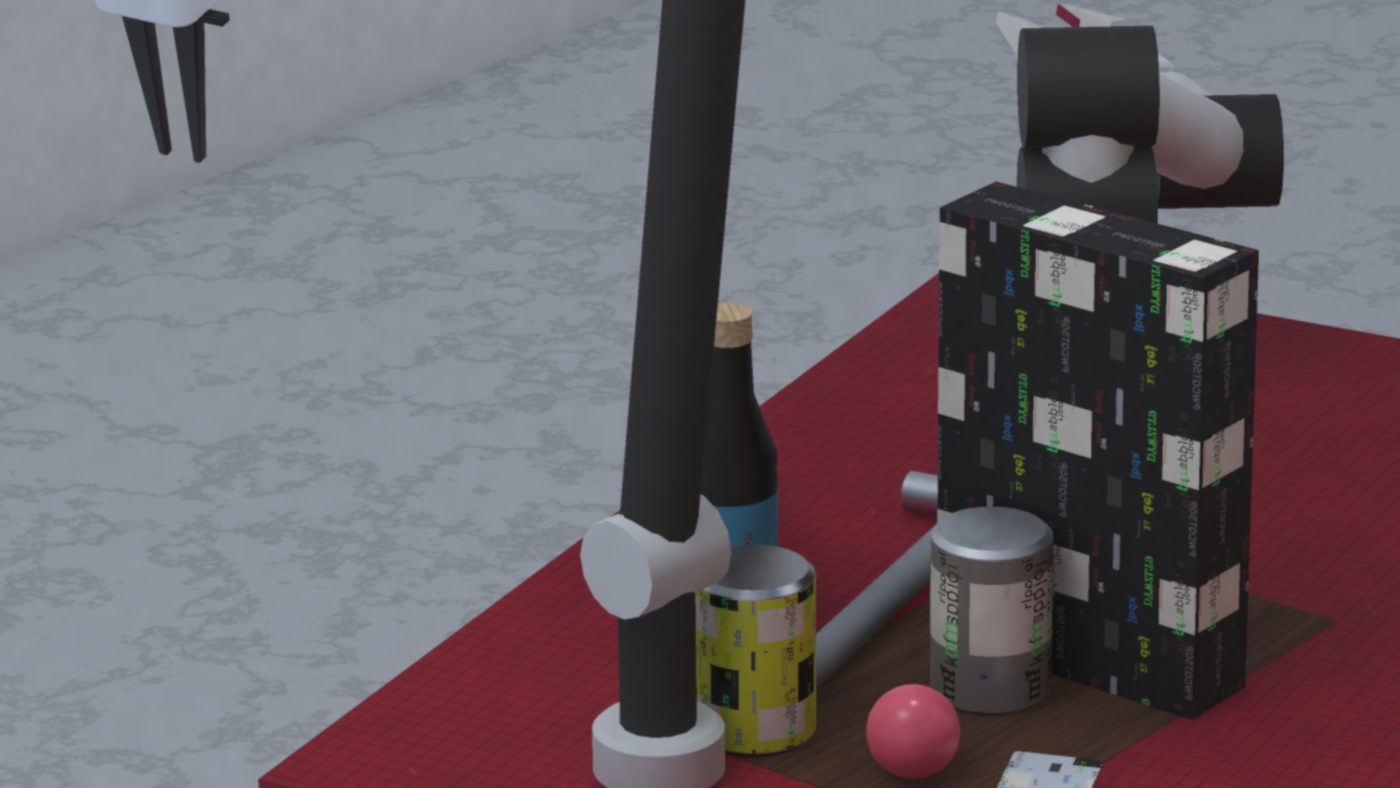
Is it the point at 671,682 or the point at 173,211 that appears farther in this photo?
the point at 173,211

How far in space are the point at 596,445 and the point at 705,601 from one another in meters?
2.710

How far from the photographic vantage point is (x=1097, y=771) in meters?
3.153

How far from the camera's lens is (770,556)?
10.431 ft

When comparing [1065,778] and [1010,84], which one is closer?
[1065,778]

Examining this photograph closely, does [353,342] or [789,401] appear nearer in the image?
[789,401]

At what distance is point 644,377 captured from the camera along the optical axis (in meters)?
3.032

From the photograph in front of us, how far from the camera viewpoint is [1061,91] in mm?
3514

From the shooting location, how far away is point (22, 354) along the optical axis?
20.080 ft

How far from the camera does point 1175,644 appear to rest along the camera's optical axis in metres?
3.206

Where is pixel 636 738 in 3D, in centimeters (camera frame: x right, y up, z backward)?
(-3.7, -20.3, -312.5)

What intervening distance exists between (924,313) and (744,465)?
2.083ft

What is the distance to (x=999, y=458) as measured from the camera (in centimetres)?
325.1

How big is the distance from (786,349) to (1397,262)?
2.554 feet

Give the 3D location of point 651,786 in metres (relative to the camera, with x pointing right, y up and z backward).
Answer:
(-0.029, -0.231, -3.119)

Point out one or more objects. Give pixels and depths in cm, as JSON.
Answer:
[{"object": "can", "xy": [760, 650], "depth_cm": 314.6}]

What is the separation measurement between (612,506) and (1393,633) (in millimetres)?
2428

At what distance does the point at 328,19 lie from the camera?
677.0 centimetres
